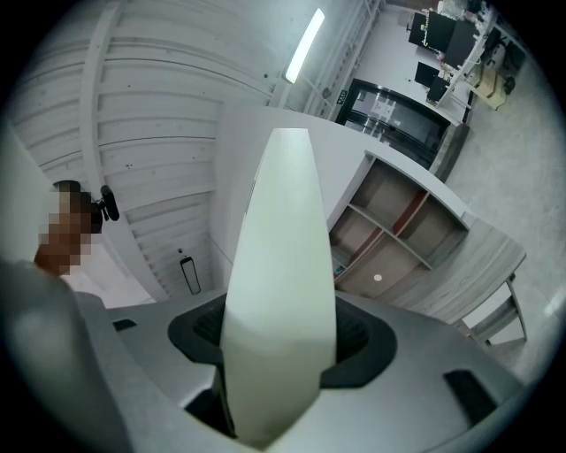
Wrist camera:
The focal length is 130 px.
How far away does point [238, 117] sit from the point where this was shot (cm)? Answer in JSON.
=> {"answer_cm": 106.2}
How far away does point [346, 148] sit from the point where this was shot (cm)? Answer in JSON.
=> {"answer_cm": 63.9}
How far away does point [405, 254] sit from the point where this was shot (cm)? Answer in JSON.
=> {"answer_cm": 58.9}
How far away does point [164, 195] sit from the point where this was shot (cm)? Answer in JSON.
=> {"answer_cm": 115.7}
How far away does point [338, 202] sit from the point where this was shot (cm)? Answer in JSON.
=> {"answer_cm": 71.0}
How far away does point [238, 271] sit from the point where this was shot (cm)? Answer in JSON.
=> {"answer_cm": 8.7}
